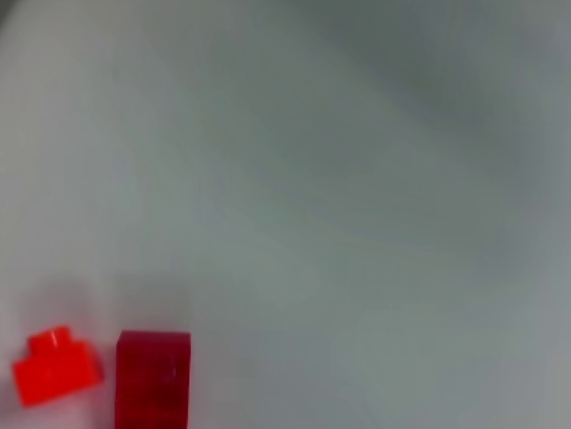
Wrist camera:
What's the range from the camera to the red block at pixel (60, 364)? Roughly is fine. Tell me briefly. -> It's 17 centimeters away.
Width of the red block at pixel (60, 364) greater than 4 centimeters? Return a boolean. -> false
